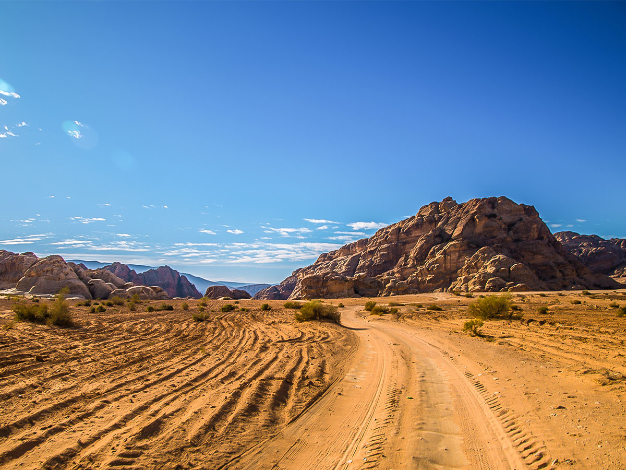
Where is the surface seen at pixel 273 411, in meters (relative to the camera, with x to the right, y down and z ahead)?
(-0.71, 3.17, 5.59)

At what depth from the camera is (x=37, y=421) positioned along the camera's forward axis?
4664mm

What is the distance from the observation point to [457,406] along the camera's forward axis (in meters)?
5.76

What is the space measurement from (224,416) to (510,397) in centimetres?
529

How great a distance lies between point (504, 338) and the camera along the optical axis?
12.1 metres

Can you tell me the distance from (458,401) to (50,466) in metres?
6.33

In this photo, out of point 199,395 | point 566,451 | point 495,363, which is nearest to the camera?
point 566,451

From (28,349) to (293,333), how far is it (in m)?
9.43

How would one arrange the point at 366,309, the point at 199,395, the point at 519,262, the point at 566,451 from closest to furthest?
the point at 566,451, the point at 199,395, the point at 366,309, the point at 519,262

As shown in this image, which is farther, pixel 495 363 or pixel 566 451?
pixel 495 363

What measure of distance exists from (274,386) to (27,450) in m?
3.98

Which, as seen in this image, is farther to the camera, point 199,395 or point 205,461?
point 199,395

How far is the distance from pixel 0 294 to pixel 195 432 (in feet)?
200

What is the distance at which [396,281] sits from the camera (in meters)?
73.6

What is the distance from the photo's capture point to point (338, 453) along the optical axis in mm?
4219

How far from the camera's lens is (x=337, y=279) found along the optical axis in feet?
230

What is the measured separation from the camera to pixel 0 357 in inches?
309

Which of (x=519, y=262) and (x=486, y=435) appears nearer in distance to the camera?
(x=486, y=435)

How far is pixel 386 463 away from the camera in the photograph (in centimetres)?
388

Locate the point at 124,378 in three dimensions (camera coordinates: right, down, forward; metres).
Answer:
(-4.14, 3.15, 6.85)

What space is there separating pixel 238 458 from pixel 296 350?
674cm

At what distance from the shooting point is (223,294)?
73625 millimetres

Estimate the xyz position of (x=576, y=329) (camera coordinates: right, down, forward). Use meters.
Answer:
(10.79, 3.88, 12.75)
